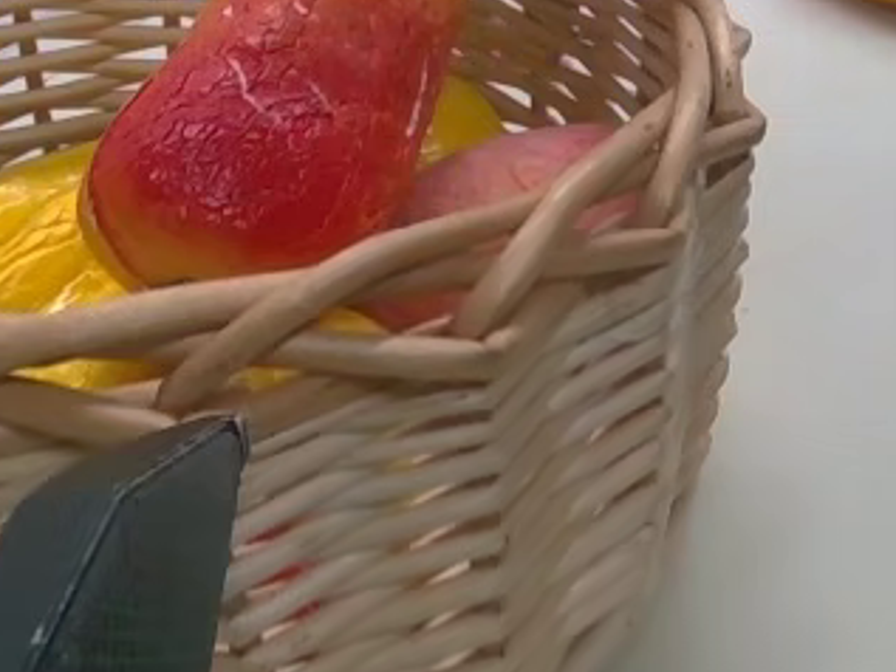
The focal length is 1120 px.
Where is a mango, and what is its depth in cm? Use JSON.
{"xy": [264, 151], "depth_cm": 17.5}
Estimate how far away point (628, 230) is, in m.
0.133
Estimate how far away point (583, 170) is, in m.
0.127
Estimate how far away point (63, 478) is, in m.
0.080
